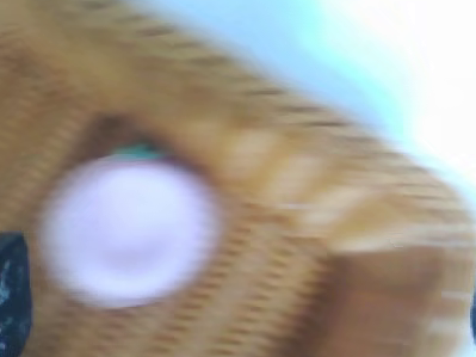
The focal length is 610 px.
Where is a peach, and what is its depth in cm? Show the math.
Location: (130, 228)
Endpoints: (76, 295), (182, 166)
Apparent span = √((182 - 76)² + (295 - 166)²) = 167 px
Actual span ≈ 6.9 cm
Depth = focal length · actual span / apparent span = 610 · 6.9 / 167 = 25.2 cm
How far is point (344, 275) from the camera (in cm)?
25.6
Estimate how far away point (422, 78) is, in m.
0.276
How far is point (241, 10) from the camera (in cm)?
27.9
